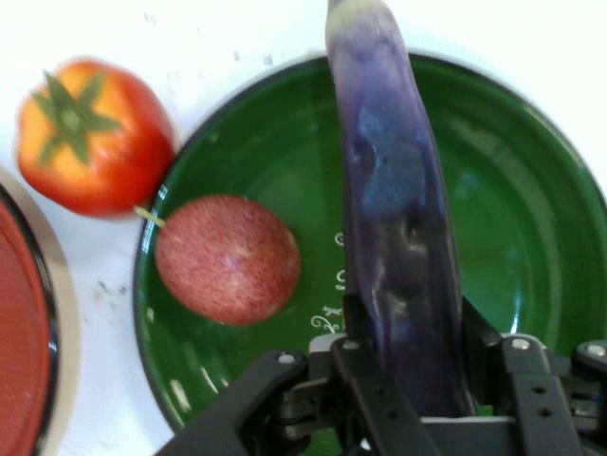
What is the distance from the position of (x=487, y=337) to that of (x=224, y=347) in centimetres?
18.4

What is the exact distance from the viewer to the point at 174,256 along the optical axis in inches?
10.01

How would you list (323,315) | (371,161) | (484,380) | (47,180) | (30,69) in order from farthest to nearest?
(30,69) → (323,315) → (47,180) → (371,161) → (484,380)

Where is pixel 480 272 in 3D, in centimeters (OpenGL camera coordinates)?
(8.9, -2.3, -29.1)

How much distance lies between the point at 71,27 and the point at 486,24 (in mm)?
235

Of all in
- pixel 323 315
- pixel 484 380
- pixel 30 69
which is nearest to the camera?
pixel 484 380

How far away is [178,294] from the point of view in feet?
0.85

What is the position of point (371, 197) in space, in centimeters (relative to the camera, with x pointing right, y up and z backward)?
(2.0, 0.9, -16.8)

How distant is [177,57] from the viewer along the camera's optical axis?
32.8cm

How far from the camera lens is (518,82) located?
11.90 inches

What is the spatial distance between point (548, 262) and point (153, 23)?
0.825 ft

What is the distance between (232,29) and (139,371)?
0.20 metres

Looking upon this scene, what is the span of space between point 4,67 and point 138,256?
6.02 inches

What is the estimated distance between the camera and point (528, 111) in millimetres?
279

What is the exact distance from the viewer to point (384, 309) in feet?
0.53

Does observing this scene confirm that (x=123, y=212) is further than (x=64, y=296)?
No

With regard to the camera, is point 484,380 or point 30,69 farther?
point 30,69

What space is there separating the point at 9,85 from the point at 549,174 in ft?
0.99

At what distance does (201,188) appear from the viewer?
299 mm

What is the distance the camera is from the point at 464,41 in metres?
0.31

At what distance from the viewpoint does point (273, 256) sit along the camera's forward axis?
25.7 centimetres

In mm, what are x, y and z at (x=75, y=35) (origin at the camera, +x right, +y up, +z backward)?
(-133, 112, -338)

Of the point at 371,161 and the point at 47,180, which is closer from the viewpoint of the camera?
the point at 371,161
